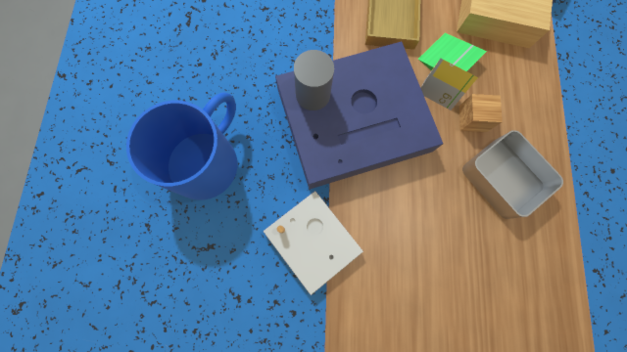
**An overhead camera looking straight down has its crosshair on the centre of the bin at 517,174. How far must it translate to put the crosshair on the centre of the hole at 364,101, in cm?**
19 cm

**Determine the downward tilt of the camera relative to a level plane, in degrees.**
78 degrees

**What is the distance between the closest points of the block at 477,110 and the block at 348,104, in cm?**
4 cm

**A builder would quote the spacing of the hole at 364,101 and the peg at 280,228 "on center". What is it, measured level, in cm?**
17 cm

